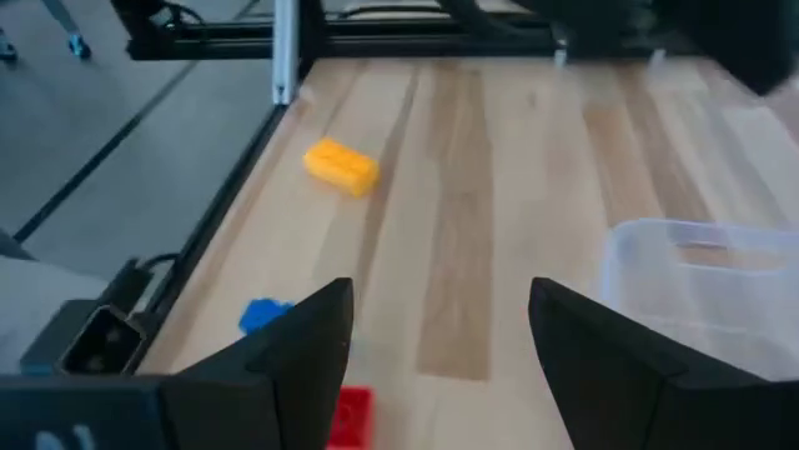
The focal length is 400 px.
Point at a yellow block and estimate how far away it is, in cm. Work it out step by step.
Pixel: (337, 164)
Opposite edges: (332, 183), (350, 148)
Size in the image = √((350 - 332)² + (183 - 148)²) = 39 px
True size ≈ 3.5 cm
Depth = focal length · true size / size in the image = 400 · 3.5 / 39 = 35.9 cm
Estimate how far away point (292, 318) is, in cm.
7.8
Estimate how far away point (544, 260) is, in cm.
29.7
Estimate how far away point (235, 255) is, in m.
0.324
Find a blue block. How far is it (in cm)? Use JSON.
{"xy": [265, 308], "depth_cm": 25.5}
